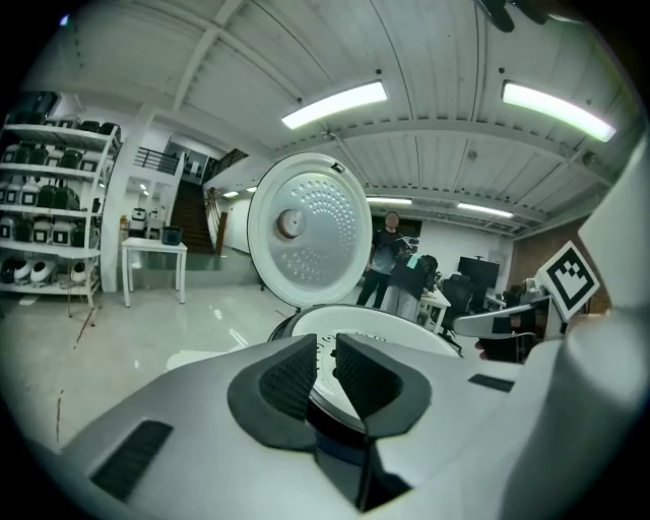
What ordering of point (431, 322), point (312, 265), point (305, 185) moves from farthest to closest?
1. point (431, 322)
2. point (312, 265)
3. point (305, 185)

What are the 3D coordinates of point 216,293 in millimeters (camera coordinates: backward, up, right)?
(-2192, -549, -1796)

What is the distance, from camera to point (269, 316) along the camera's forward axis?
1.96 meters

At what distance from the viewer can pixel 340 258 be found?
0.31m

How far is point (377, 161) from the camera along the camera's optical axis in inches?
98.09

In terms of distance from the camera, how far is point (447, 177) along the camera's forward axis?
2.21m

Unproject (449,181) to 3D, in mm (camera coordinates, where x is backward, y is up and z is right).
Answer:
(-2292, 1523, 2391)

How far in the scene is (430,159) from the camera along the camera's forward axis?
196.2cm

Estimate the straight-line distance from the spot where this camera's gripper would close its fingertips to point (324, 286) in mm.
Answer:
176

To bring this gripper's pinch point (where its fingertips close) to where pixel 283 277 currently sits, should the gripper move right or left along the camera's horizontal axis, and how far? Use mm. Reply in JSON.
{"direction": "left", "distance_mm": 70}

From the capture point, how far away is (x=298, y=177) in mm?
217

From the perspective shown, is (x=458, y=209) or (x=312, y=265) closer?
(x=312, y=265)

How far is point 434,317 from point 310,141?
3.40 meters

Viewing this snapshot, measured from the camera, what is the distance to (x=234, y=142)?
2045 millimetres

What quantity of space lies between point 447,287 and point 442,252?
2445 millimetres

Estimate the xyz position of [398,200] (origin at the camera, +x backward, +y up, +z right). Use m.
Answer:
(-2.976, 1.270, 1.558)

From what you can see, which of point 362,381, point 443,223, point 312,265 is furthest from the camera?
point 443,223

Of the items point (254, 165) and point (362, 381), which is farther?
point (254, 165)

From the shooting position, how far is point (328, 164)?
24.1 cm

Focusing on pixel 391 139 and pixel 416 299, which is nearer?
pixel 416 299

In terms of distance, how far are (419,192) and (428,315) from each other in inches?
102.87

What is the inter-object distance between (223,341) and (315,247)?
5.312 ft

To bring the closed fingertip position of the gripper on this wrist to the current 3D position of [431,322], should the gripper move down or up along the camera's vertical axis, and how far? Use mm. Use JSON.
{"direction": "down", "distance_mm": 965}

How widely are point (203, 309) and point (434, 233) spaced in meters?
5.52

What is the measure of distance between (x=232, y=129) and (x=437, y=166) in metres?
3.57

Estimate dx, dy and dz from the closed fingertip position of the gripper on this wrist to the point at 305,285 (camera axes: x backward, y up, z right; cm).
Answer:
(-14.4, 0.9, -4.2)

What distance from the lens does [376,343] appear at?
8.7 cm
